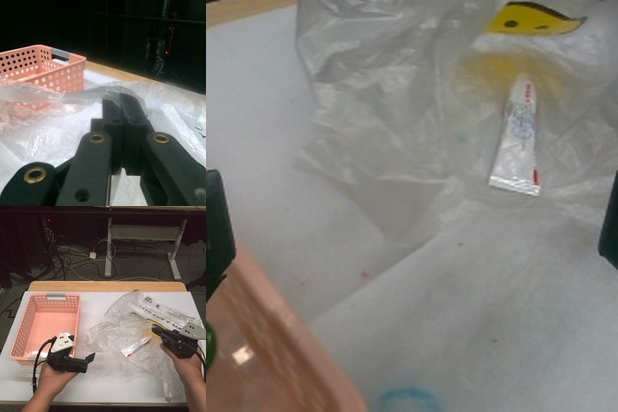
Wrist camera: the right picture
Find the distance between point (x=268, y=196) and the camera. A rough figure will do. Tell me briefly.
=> The estimated depth of point (x=268, y=196) from the camera is 233 millimeters.
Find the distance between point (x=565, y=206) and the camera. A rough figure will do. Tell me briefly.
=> In this image, the depth of point (x=565, y=206) is roughly 253 millimeters.
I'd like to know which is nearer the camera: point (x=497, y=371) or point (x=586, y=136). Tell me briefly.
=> For point (x=497, y=371) versus point (x=586, y=136), closer to the camera is point (x=497, y=371).
